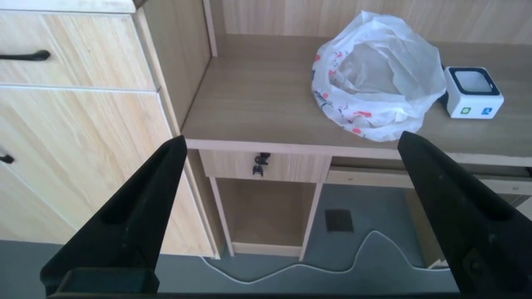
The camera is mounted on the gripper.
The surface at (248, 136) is 0.0 cm above the work surface.
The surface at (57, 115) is 4.7 cm above the work surface.
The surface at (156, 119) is 4.8 cm above the work surface.
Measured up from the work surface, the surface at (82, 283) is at 34.5 cm.
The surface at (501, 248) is 34.4 cm above the work surface.
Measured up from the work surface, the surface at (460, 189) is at 33.8 cm.
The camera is 41.3 cm above the work surface.
